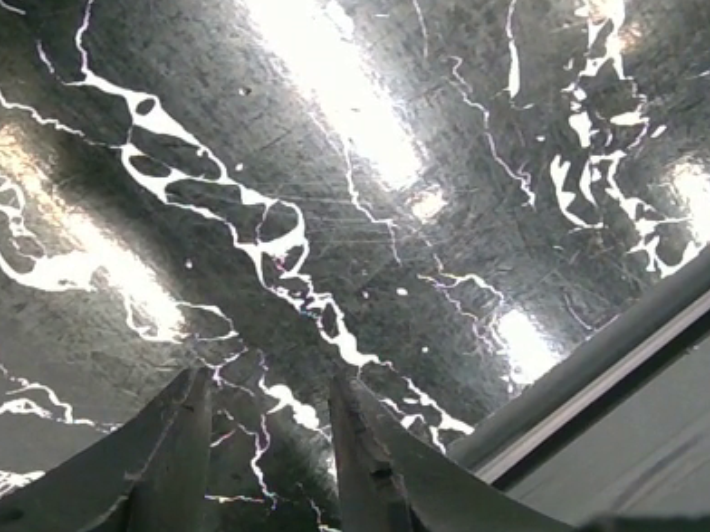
dist the spot at [551, 357] to the spot at [55, 511]? Report lengths in inches. Around 11 inches.
Looking at this photo, what's the depth of the spot at [567, 465]? Report lengths in inches. Around 14 inches.
Which one's further back, the spot at [401, 380] or the spot at [162, 230]? The spot at [401, 380].
is the spot at [607, 315] closer than 30 inches to the camera Yes.
Please give distance of the spot at [424, 529] from the spot at [162, 230]. Report lengths in inches. Around 8 inches.
How far does the spot at [55, 511] lie from the point of view of this shot? Report lengths in inches. Around 3 inches.
